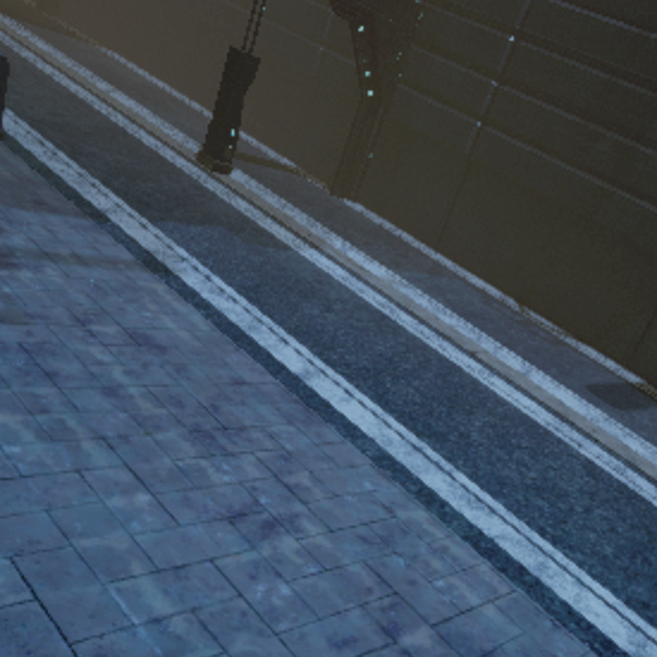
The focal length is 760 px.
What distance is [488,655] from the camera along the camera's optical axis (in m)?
5.49

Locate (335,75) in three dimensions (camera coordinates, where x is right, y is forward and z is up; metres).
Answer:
(0.39, 22.34, 6.51)

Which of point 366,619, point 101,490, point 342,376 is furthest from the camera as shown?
point 342,376

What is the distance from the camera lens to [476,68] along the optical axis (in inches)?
755

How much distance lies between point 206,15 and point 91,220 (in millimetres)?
16545

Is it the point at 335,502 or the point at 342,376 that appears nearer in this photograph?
the point at 335,502

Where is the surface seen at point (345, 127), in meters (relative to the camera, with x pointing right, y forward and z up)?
(0.63, 22.33, 5.20)

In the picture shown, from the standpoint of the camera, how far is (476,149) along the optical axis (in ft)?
61.8

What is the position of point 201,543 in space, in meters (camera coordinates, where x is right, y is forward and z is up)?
(-0.94, 5.74, -1.65)

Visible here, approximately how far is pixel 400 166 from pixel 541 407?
1071cm

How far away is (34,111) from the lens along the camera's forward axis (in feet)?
56.4

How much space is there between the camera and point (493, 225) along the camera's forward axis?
18601 millimetres

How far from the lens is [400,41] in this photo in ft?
66.0

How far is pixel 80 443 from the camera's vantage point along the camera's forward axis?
6502 millimetres

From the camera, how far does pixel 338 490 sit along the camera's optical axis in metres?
7.12

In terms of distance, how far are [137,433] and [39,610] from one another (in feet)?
7.89

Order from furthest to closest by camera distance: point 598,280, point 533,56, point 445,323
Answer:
point 533,56 > point 598,280 > point 445,323

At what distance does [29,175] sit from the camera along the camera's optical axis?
12969 mm

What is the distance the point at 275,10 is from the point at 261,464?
64.9ft

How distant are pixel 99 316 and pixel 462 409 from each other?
15.2ft

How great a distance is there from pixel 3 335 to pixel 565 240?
12718 millimetres

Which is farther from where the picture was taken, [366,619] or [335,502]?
[335,502]
